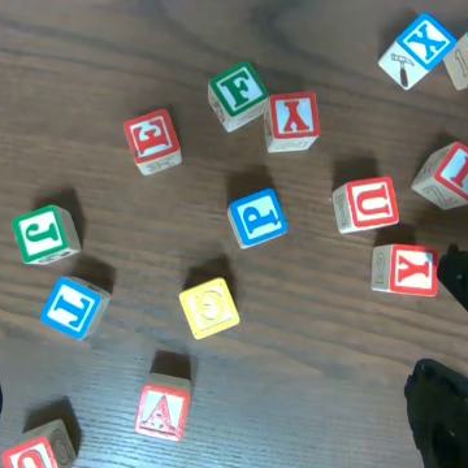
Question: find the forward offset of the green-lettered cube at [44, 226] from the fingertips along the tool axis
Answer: About 17.0 centimetres.

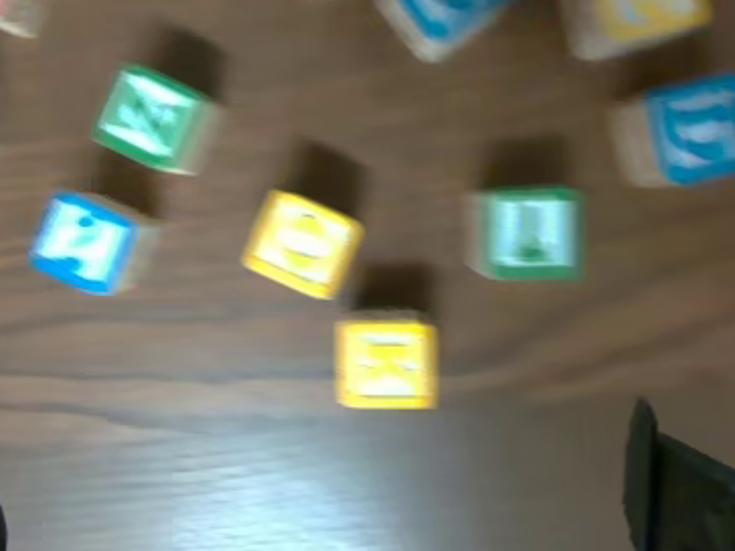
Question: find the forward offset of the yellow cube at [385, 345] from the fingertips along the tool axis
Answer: About 12.8 centimetres.

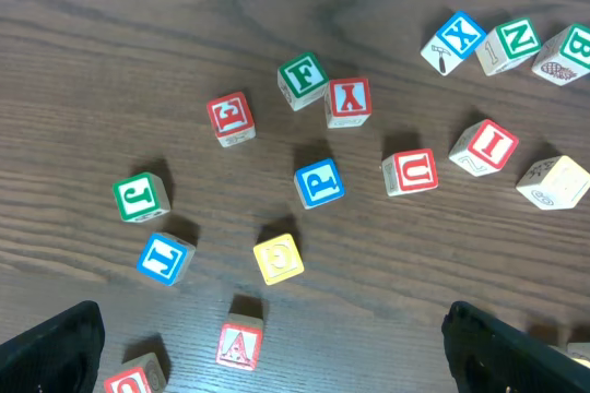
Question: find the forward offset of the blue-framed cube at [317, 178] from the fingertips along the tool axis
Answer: About 17.4 centimetres.

